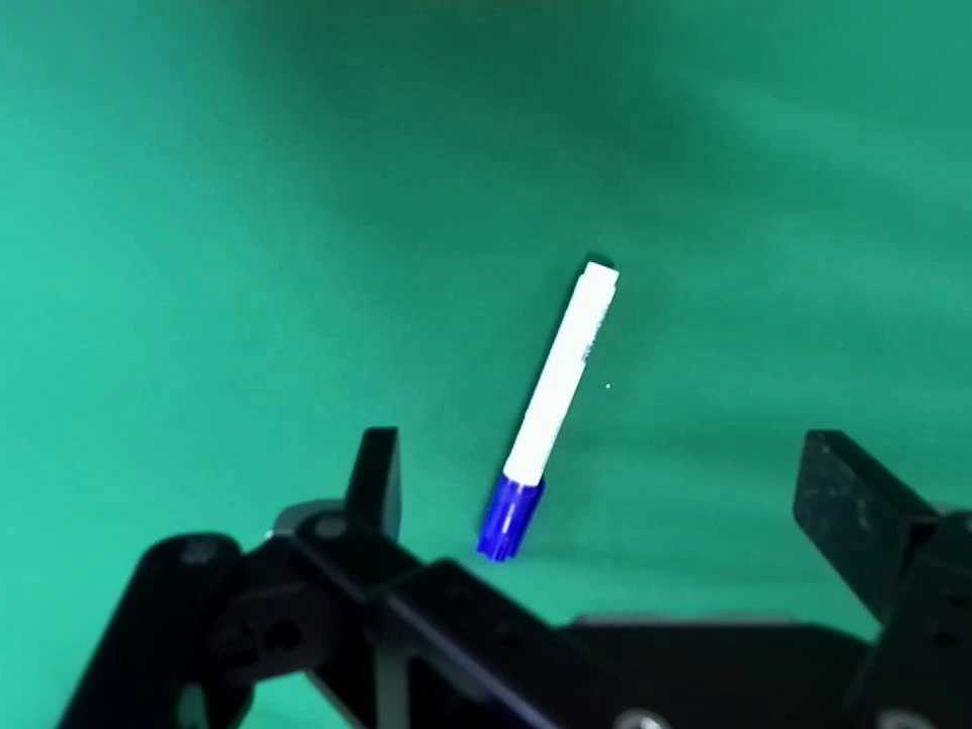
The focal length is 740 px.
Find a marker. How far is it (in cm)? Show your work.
Position in the image: (521, 484)
Edges: (493, 560), (601, 265)
Apparent size = sqrt((601 - 493)**2 + (560 - 265)**2) = 314 px
True size ~ 13.3 cm
Depth = focal length * true size / apparent size = 740 * 13.3 / 314 = 31.3 cm
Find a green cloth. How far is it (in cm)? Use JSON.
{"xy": [211, 224], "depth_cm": 29.9}
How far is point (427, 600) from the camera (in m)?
0.090
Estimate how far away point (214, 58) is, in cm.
28.6
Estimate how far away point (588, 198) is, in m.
0.299
